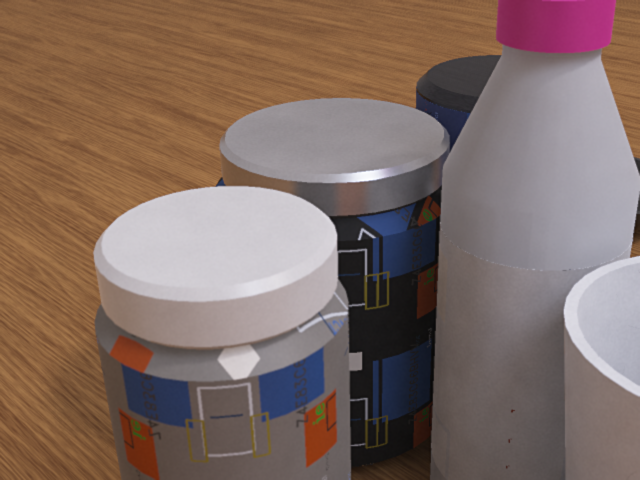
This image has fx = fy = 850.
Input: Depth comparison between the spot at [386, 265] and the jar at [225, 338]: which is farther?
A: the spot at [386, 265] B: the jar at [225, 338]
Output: A
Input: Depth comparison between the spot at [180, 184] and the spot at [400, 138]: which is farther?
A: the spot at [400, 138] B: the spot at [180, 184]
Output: B
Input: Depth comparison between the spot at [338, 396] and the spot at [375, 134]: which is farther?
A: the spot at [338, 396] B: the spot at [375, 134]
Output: B
